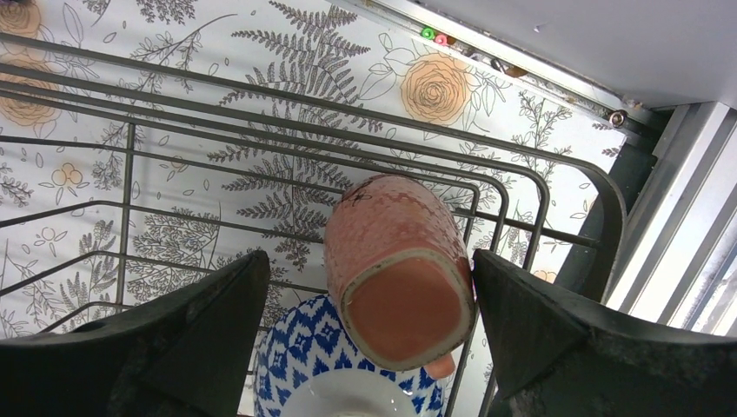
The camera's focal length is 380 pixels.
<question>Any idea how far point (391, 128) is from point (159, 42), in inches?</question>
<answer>Just about 5.6 inches.</answer>
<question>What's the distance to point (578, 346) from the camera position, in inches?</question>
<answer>It's about 2.8 inches away.</answer>
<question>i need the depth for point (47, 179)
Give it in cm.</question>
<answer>22.5 centimetres, roughly.</answer>
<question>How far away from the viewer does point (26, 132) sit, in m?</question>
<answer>I'd estimate 0.219 metres.</answer>
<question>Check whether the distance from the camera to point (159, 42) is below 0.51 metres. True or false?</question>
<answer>True</answer>
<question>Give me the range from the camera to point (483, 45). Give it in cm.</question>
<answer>Roughly 22.0 centimetres.</answer>
